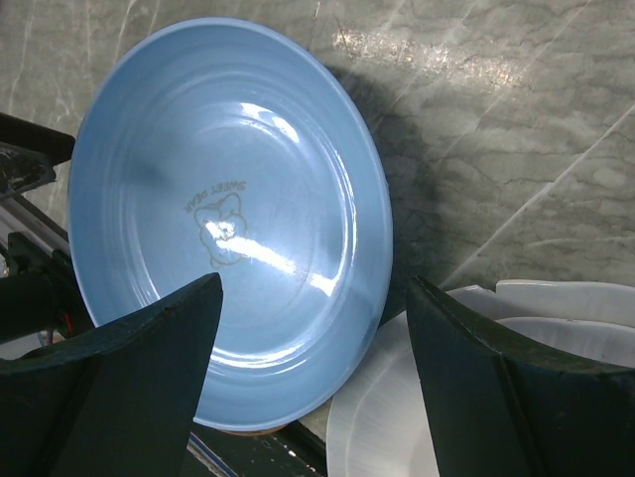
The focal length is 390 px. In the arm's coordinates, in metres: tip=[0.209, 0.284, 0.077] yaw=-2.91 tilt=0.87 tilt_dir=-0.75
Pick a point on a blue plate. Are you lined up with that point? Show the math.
Blue plate: at (225, 159)
Going straight down, the gripper lands at: (351, 267)
Gap right in the image ≈ -0.077 m
Gap up in the image ≈ 0.047 m
Image right, in the arm's axes = (cos(yaw), sin(yaw)) = (cos(-2.91), sin(-2.91)) = (-0.973, -0.230)
Image up, in the arm's axes = (-sin(yaw), cos(yaw)) = (0.230, -0.973)
Move = gap right × image right + gap up × image up = -0.077 × (-0.973, -0.230) + 0.047 × (0.230, -0.973) = (0.086, -0.028) m
New position = tip + move = (0.209, 0.284) + (0.086, -0.028) = (0.295, 0.256) m
Distance to move = √(0.086² + (-0.028)²) = 0.090 m
Lined up (within 0.02 m)? 0.090 ≥ 0.02, so no
